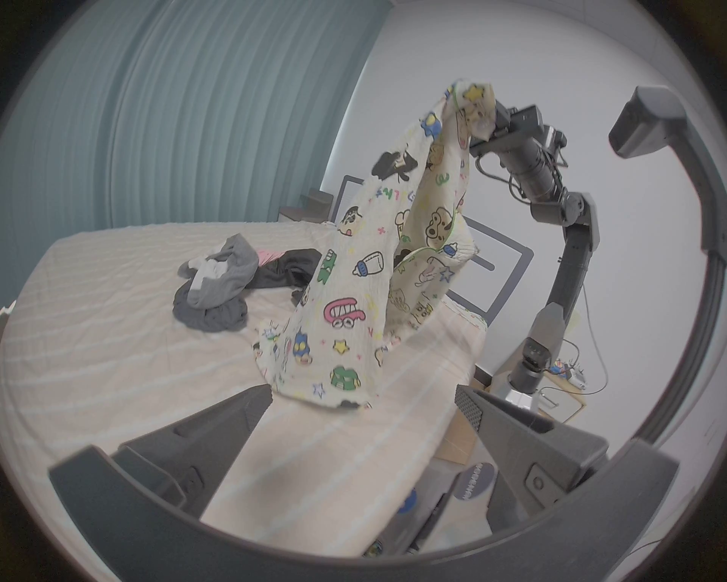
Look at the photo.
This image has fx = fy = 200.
Input: What is the depth separation between the surface at (x=218, y=334) and the surface at (x=408, y=356), the farther of the two? Use cm.
Output: 16.4
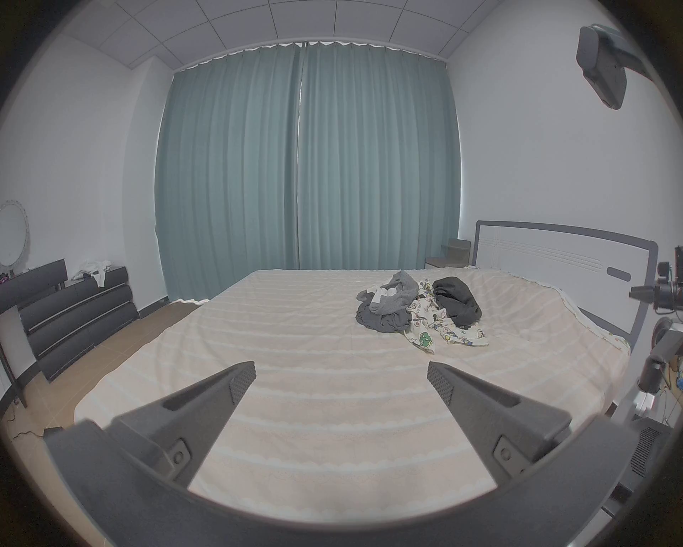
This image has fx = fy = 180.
Input: What is the depth separation between the surface at (x=238, y=358) and the surface at (x=419, y=130), the farther of the two? Use cm.
Output: 102.6
